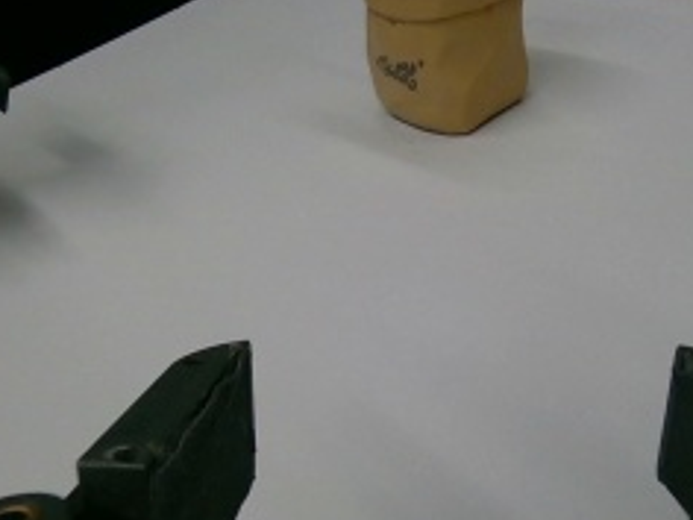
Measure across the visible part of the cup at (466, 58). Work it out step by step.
True size ≈ 8.0 cm
Opposite edges: (368, 58), (527, 58)
Apparent size = 527 − 368 = 159 px
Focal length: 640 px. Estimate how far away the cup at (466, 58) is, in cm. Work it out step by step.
Depth = focal length × true size ÷ apparent size = 640 × 8.0 ÷ 159 = 32.2 cm
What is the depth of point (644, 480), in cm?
17.4
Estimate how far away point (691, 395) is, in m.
0.09
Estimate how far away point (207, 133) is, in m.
0.40
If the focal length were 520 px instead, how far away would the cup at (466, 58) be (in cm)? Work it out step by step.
Depth = focal length × true size ÷ apparent size = 520 × 8.0 ÷ 159 = 26.2 cm
